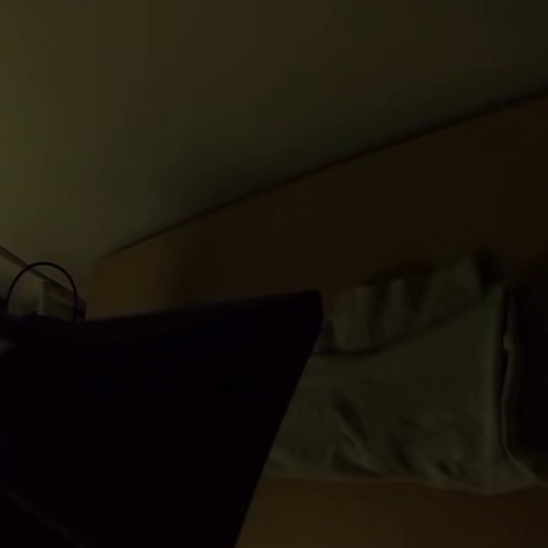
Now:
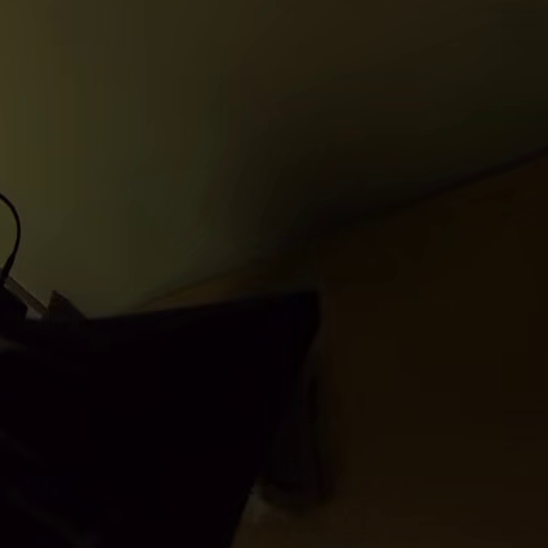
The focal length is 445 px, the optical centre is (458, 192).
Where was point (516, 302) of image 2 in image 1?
[513, 261]
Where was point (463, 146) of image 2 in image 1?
[455, 80]
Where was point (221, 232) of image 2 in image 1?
[195, 173]
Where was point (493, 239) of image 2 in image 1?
[488, 187]
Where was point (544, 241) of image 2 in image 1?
[544, 195]
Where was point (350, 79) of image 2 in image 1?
[331, 12]
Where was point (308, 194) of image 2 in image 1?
[287, 130]
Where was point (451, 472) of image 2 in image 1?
[451, 439]
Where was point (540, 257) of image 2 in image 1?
[539, 212]
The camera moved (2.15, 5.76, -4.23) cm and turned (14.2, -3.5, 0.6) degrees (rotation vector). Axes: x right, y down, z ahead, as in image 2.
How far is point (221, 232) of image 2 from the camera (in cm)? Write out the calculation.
Match in image 1: (195, 173)
Lens distortion: too large to triangulate
Depth ≈ 63.3 cm
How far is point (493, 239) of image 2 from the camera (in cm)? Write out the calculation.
Match in image 1: (488, 187)
Lens distortion: small
Without the rotation = (488, 187) rotated by (-14.2, 3.5, -0.6) degrees = (517, 299)
Disparity in y = 299 − 239 = 60 px
Pixels from centre = 299 − 192 = 107 px
Depth = (focal length × move down − pixels from centre × move ahead) ÷ disparity = (445 × 5.76 − 107 × (-4.23)) ÷ 60 = (2563.2 − (-452.61)) ÷ 60 = 3015.81 ÷ 60 = 50.3 cm
